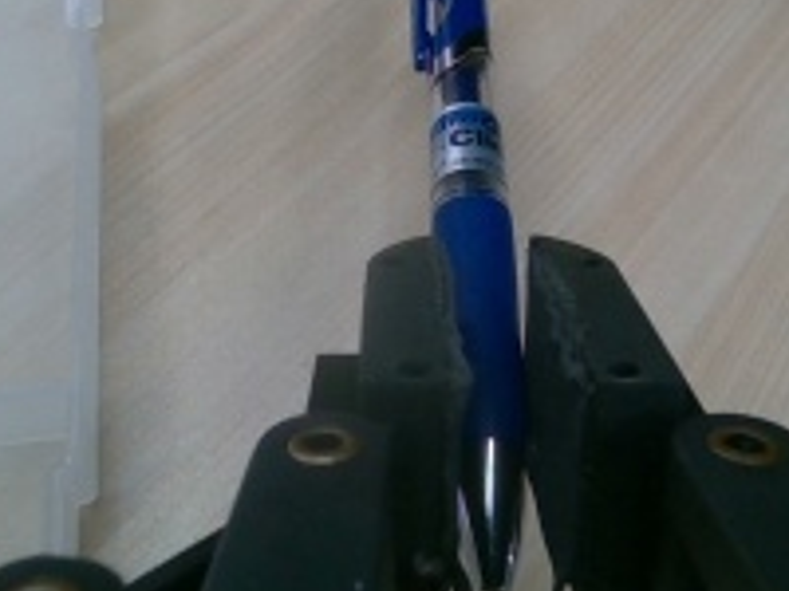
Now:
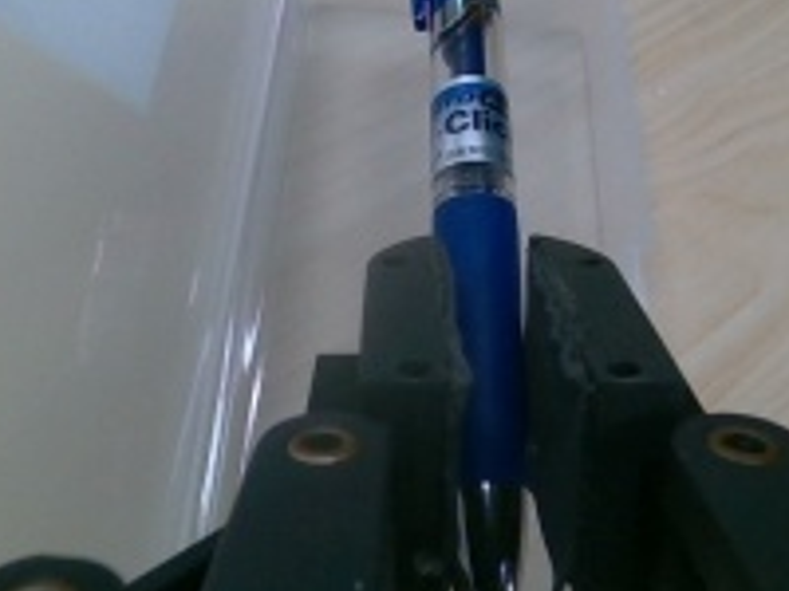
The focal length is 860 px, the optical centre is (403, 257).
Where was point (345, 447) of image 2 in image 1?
on the gripper
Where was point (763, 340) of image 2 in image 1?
[236, 52]
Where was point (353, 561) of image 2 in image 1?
on the gripper
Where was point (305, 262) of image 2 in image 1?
out of view
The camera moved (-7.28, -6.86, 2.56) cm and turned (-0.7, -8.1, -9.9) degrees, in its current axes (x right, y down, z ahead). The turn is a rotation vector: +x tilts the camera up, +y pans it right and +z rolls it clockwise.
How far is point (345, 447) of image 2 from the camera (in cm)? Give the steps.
Match in image 1: it moves with the camera, so can't triangulate
Depth ≈ 7.1 cm
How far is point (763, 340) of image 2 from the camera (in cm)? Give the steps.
Match in image 1: (236, 52)
Lens distortion: small
With the camera's turn undone = (236, 52) rotated by (0.7, 8.1, 9.9) degrees = (397, 29)
Shift in x = 397 - 763 = -366 px
Pixels from centre = 397 - 403 = -6 px
Depth = (focal length * move right - pixels from centre * move ahead) / shift = (860 * (-7.28) - (-6) * 2.56) / (-366) = (-6260.8 - (-15.36)) / (-366) = -6245.44 / (-366) = 17.1 cm
